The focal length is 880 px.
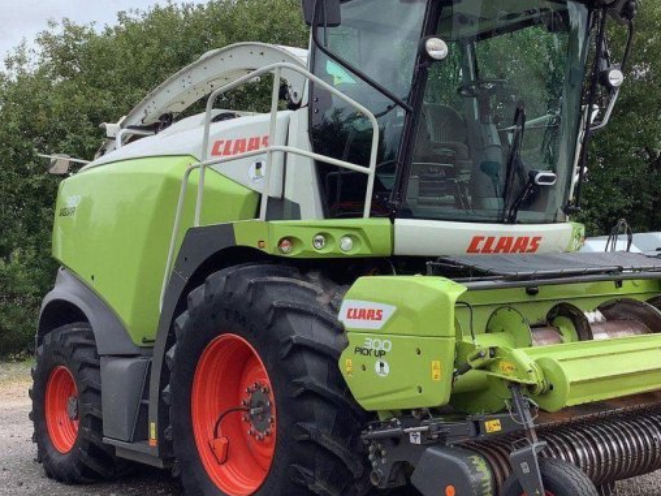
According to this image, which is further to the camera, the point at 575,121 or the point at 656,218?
the point at 656,218

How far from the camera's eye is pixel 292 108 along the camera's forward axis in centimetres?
510

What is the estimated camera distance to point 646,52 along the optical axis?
20711mm

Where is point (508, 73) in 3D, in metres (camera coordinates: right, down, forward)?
(0.94, -0.92, 4.58)

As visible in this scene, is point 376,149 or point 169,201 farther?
point 169,201

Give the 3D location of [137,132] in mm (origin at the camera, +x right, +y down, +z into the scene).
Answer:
(-1579, -951, 7321)

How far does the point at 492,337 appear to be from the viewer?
393 centimetres

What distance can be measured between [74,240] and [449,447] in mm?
3918

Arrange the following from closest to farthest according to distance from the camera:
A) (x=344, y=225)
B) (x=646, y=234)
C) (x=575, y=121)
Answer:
1. (x=344, y=225)
2. (x=575, y=121)
3. (x=646, y=234)

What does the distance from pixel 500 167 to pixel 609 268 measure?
2.74ft

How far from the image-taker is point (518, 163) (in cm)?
468

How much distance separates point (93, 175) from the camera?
646 centimetres

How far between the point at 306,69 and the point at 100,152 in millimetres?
4368

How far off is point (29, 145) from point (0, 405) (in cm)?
630

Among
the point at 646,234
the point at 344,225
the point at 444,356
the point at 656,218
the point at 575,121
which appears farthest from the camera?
the point at 656,218

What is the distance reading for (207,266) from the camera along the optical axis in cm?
492

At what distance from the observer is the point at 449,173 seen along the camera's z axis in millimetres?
4473

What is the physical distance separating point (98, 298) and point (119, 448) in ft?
3.68

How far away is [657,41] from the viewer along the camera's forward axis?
2031 centimetres

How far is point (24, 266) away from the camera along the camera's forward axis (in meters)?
14.6

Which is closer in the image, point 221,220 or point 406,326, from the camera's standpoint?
point 406,326

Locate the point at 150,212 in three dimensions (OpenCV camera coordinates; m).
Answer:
(-1.12, -0.22, 5.56)

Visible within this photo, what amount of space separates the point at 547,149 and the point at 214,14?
48.7ft
